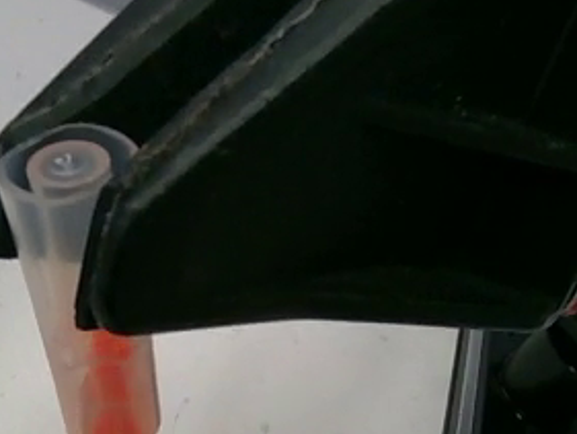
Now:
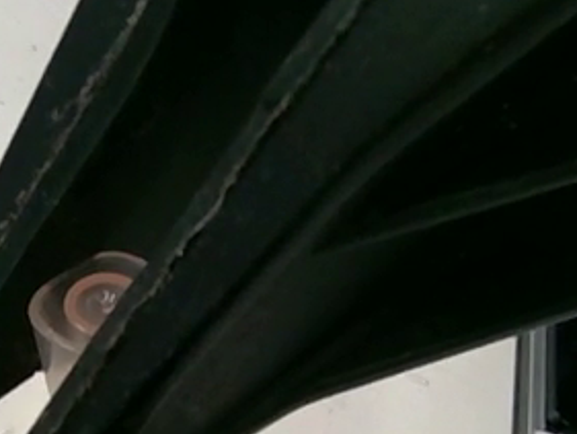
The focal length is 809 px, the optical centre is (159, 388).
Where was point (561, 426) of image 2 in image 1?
out of view
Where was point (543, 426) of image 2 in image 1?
out of view
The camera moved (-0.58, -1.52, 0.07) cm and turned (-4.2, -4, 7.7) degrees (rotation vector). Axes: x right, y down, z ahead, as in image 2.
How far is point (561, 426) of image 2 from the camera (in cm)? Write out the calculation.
In image 1: out of view, so can't triangulate
Estimated depth ≈ 46.2 cm
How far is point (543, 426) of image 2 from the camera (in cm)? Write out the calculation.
In image 1: out of view, so can't triangulate
Estimated depth ≈ 46.0 cm
